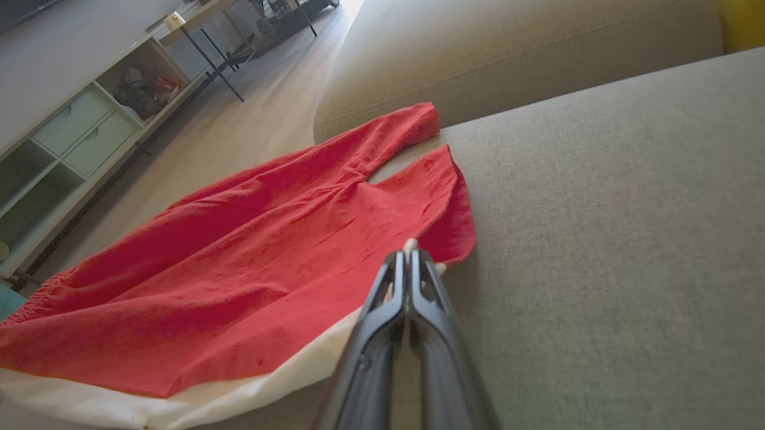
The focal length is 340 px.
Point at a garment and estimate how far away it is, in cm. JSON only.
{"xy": [190, 308], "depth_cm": 19.7}
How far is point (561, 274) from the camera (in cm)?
16.0
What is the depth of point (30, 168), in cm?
148.4
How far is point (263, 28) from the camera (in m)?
2.205
